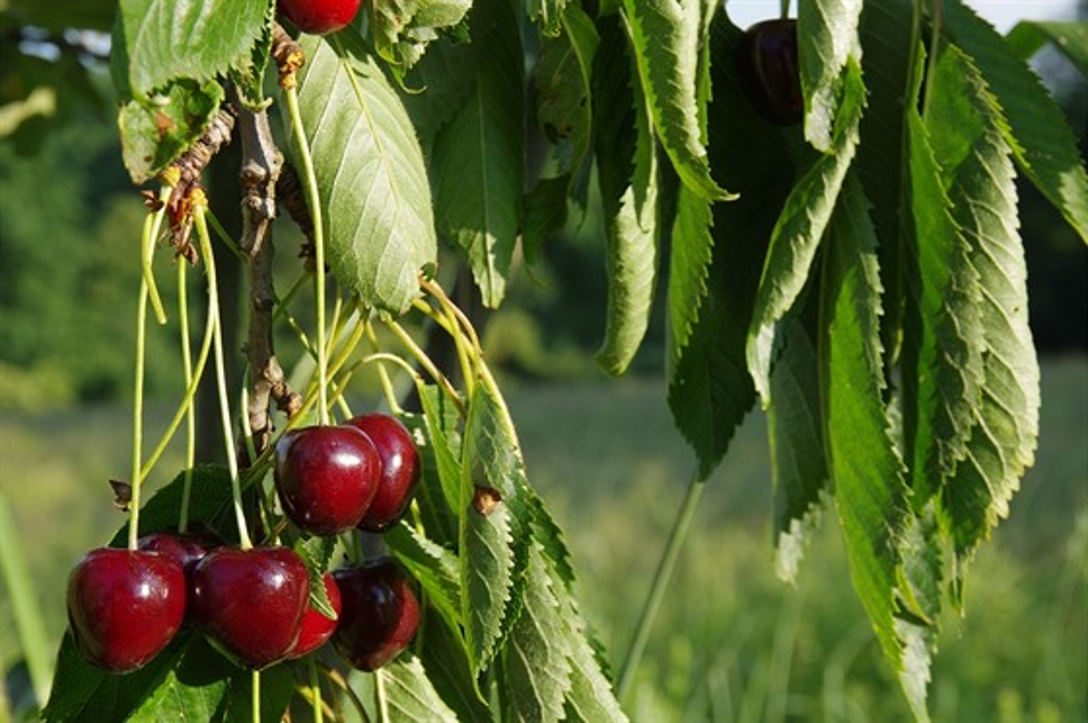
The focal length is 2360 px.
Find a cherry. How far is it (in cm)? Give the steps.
Position in the image: (125, 607)
Edge pixels: (96, 663), (152, 552)
Apparent size = sqrt((152 - 96)**2 + (663 - 552)**2) = 124 px
Real size ~ 2.5 cm
Distance from the camera = focal length * real size / apparent size = 2360 * 2.5 / 124 = 47.6 cm
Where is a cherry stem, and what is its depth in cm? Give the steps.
Position in the image: (220, 368)
Edge pixels: (197, 193), (243, 547)
Apparent size = sqrt((243 - 197)**2 + (547 - 193)**2) = 357 px
Real size ~ 7.3 cm
Distance from the camera = focal length * real size / apparent size = 2360 * 7.3 / 357 = 48.3 cm
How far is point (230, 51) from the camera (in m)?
0.447
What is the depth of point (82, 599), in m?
0.472
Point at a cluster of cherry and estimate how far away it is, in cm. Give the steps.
Position in the image: (267, 574)
Edge pixels: (76, 644), (410, 500)
Apparent size = sqrt((410 - 76)**2 + (644 - 500)**2) = 364 px
Real size ~ 7.3 cm
Distance from the camera = focal length * real size / apparent size = 2360 * 7.3 / 364 = 47.3 cm
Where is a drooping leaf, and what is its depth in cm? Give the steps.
Position in the image: (997, 302)
Edge pixels: (958, 53), (989, 531)
Apparent size = sqrt((989 - 958)**2 + (531 - 53)**2) = 479 px
Real size ~ 11.0 cm
Distance from the camera = focal length * real size / apparent size = 2360 * 11.0 / 479 = 54.2 cm
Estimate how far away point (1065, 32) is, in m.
0.643
